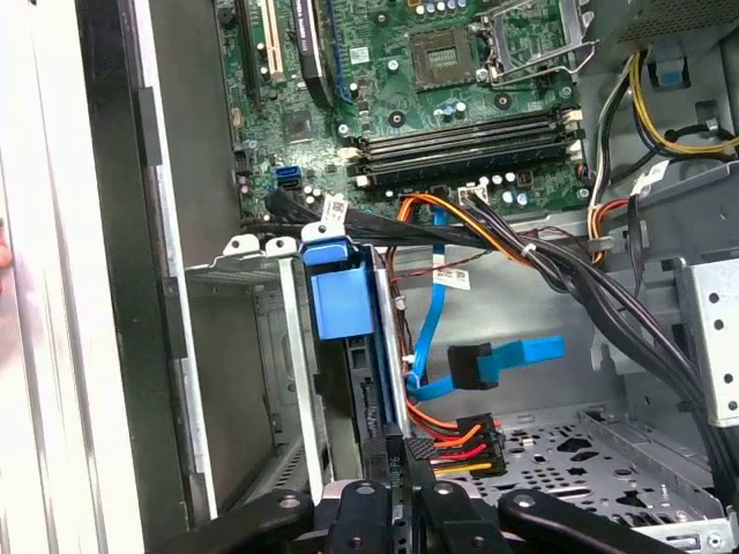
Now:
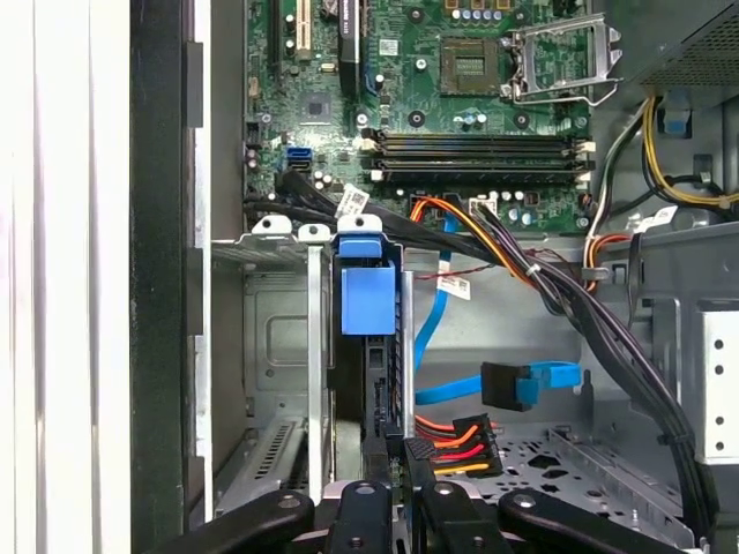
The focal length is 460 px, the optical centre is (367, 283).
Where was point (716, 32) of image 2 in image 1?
out of view
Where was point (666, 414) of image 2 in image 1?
[681, 380]
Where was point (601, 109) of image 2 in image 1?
[585, 74]
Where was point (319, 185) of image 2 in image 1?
[310, 199]
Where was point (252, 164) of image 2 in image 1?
[244, 190]
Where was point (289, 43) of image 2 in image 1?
[263, 69]
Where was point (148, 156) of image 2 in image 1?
[115, 199]
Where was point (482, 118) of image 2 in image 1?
[461, 106]
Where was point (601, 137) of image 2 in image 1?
[590, 104]
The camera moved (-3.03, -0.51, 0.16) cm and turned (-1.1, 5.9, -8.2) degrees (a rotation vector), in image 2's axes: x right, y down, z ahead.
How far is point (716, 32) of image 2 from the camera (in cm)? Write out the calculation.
Same point in image 1: out of view, so can't triangulate
Estimated depth ≈ 24.0 cm
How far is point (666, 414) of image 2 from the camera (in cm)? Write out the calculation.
Same point in image 1: (681, 380)
Lens distortion: small
Corrected for the turn = (681, 380) rotated by (1.1, -5.9, 8.2) degrees = (600, 403)
Parallax in x = 600 − 666 = -66 px
Pixels from centre = 600 − 367 = 233 px
Depth = (focal length × move right − pixels from centre × move ahead) / parallax = (460 × (-3.03) − 233 × 0.16) / (-66) = (-1393.8 − 37.28) / (-66) = -1431.08 / (-66) = 21.7 cm
